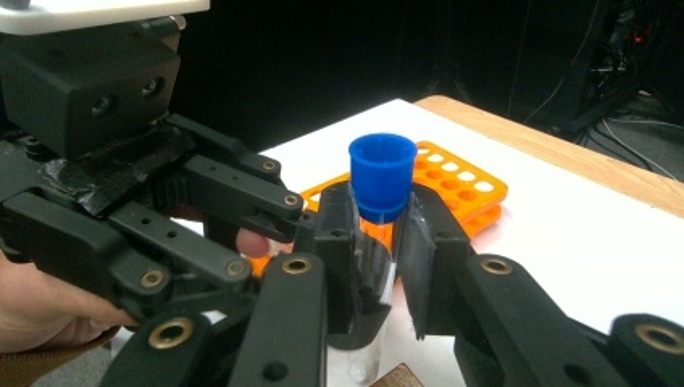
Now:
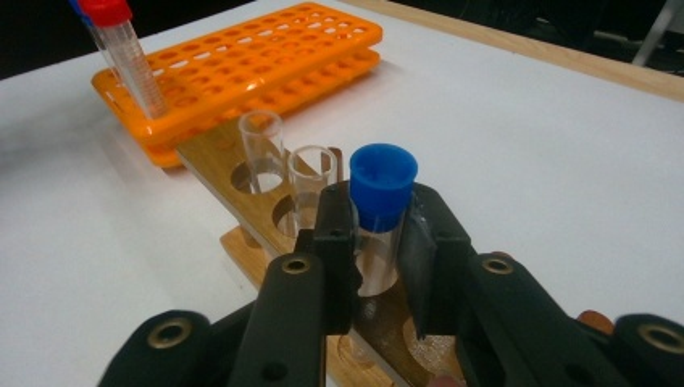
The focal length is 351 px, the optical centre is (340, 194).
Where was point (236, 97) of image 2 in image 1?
hidden
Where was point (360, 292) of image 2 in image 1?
moved
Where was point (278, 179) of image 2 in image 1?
out of view
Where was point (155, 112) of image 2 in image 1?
hidden
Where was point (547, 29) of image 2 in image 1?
[648, 103]
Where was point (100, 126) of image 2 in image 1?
hidden
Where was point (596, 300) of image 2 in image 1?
out of view
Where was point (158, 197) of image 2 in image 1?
hidden
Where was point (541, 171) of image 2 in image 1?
out of view
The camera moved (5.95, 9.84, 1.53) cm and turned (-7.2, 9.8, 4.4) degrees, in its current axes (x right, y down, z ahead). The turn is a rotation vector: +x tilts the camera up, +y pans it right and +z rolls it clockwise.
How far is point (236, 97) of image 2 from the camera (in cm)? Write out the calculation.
Match in image 1: hidden, so can't triangulate
Depth ≈ 26.9 cm
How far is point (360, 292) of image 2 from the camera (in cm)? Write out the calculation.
Match in image 1: it moved, so can't triangulate
Depth ≈ 9.0 cm
